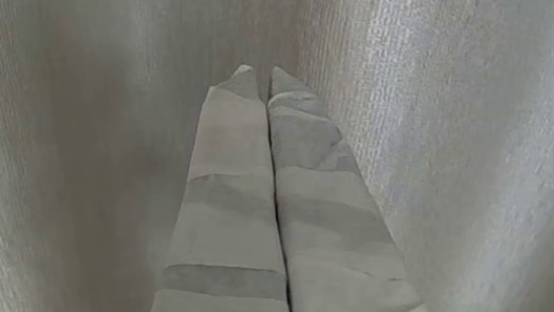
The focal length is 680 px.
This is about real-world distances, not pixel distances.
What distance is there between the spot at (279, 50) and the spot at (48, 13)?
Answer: 17.1 centimeters.
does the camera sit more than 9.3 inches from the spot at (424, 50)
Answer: Yes.
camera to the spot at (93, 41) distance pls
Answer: 49.2 centimeters.
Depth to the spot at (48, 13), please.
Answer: 47.7 centimeters.
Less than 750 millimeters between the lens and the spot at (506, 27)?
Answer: Yes.
